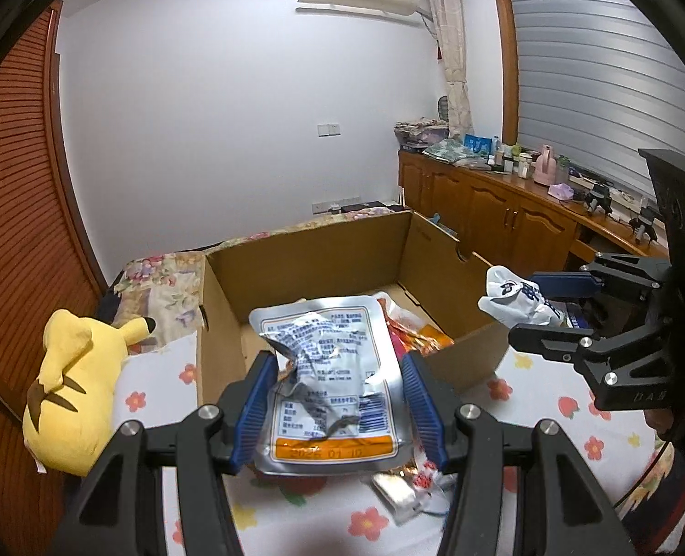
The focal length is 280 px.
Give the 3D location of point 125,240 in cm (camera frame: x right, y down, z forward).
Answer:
(-161.3, -29.3, 163.3)

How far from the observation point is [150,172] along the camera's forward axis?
149.6 centimetres

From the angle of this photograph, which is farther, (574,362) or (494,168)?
(494,168)

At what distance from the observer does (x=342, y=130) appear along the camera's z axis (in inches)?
74.67

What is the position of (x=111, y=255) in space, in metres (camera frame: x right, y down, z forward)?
(-1.773, -0.190, 1.619)

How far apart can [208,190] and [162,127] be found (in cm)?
58.9

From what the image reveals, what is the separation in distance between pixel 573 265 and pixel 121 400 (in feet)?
5.492

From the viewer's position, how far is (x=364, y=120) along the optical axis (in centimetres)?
190.9

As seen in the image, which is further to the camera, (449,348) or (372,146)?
(372,146)

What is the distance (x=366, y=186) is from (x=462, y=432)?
7.567ft

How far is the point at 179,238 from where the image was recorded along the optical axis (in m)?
1.825

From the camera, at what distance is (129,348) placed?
0.589 metres

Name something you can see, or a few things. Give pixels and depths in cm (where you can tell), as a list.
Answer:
- box [343, 273]: 42.1 cm
- yellow toy [77, 383]
- silver pouch [329, 383]: 10.5 cm

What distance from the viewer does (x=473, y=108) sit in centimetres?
168.6

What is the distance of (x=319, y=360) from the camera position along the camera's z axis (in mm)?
110

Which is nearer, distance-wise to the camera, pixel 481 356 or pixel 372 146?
pixel 481 356

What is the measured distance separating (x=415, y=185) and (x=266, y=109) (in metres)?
1.251

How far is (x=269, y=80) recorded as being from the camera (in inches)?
59.44
